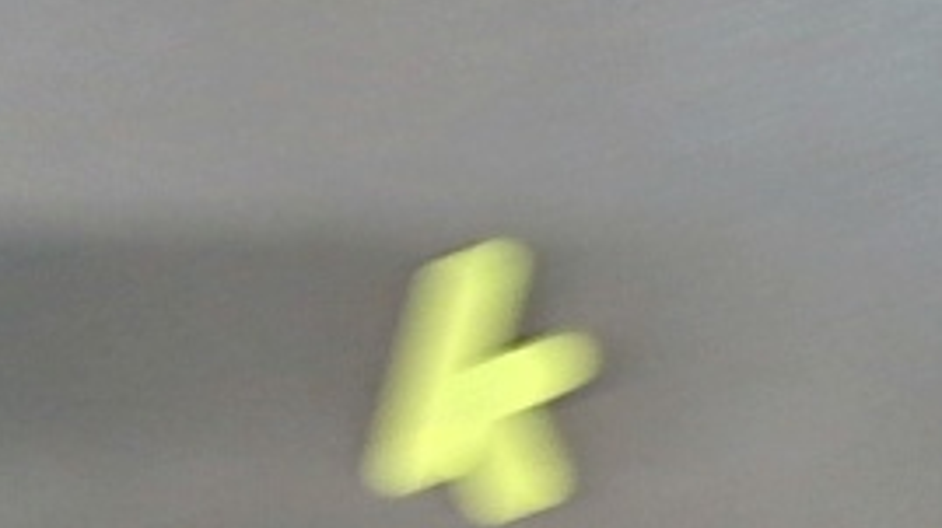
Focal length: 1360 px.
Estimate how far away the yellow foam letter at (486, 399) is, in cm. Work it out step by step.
Real span ~ 3.7 cm
Edges: (459, 509), (524, 247)
Apparent span = sqrt((524 - 459)**2 + (509 - 247)**2) = 270 px
Distance from the camera = focal length * real span / apparent span = 1360 * 3.7 / 270 = 18.6 cm
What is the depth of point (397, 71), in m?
0.19
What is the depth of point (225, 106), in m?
0.19
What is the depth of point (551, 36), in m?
0.18
